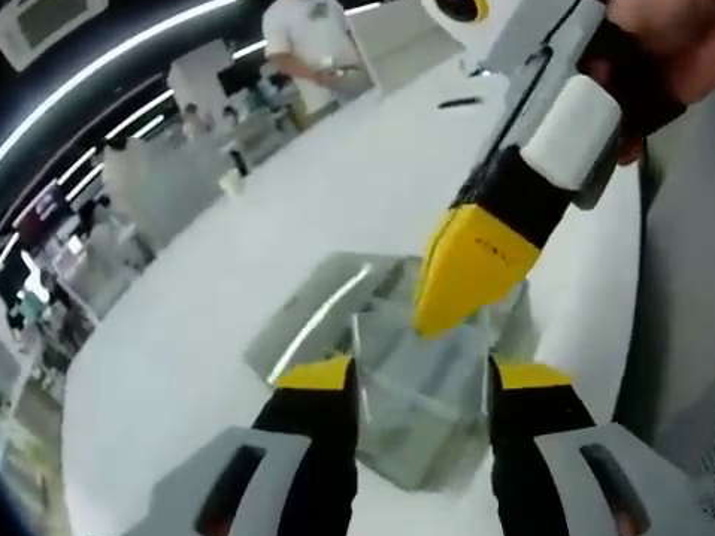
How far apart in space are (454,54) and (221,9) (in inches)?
169.91

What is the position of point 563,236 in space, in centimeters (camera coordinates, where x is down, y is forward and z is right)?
(-2.5, 25.6, 19.5)

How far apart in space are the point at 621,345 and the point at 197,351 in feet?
1.636

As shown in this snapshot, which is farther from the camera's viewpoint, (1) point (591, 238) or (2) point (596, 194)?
(1) point (591, 238)

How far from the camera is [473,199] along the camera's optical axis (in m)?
0.088

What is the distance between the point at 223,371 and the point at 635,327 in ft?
1.413

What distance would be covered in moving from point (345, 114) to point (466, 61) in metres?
0.538

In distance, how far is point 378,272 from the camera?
0.313 metres

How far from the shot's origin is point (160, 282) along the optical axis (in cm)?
73.7

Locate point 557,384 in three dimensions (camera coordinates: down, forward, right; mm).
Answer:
(38, 78, 58)

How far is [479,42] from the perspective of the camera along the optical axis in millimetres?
112

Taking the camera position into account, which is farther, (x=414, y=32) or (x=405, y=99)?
(x=414, y=32)

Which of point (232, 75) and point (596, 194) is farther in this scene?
point (232, 75)

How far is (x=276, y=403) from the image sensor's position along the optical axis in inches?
3.26

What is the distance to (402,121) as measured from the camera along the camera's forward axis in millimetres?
741

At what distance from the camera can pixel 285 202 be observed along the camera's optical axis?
2.208ft

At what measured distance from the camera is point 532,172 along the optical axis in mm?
77
